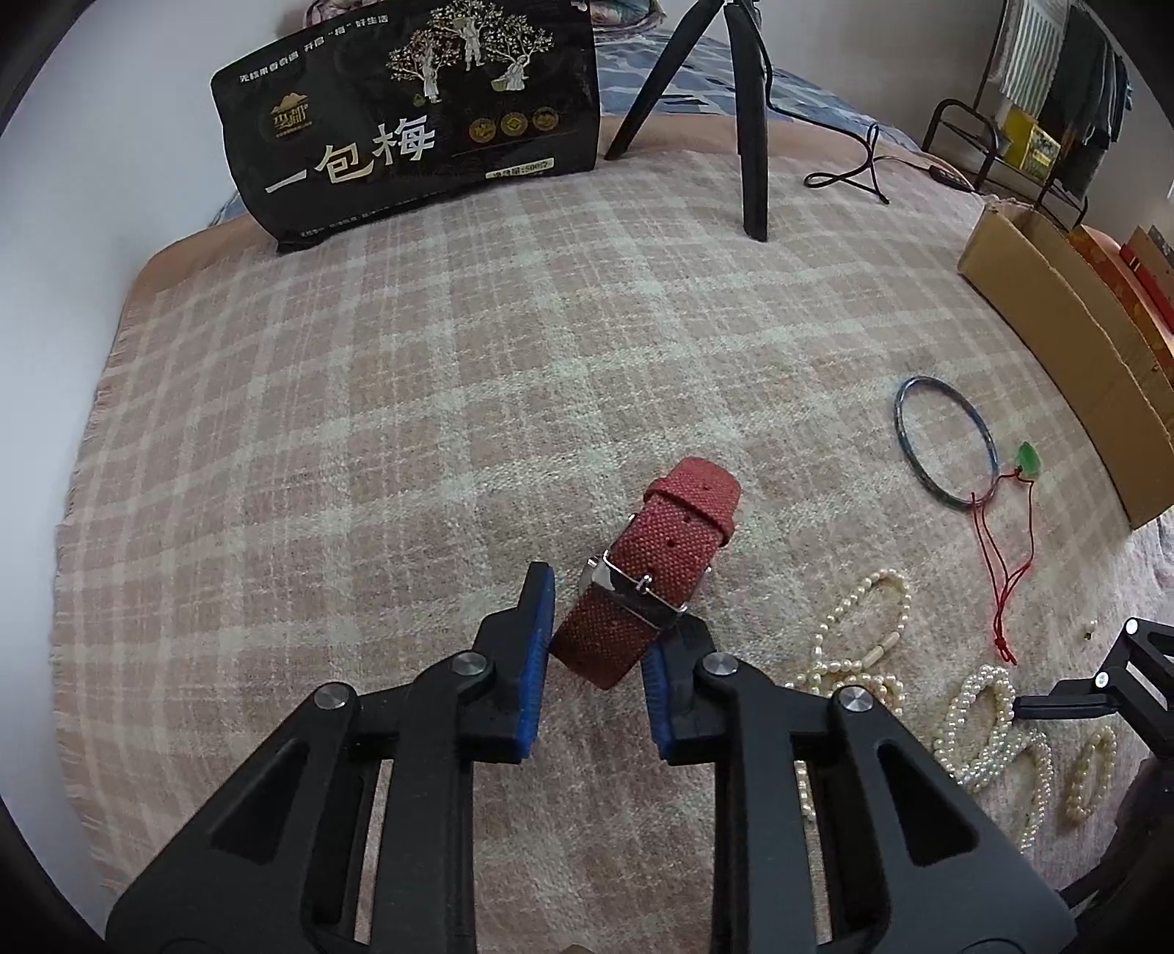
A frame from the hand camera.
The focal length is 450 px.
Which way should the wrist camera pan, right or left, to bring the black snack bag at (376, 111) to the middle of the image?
left
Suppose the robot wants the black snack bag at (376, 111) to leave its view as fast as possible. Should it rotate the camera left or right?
right
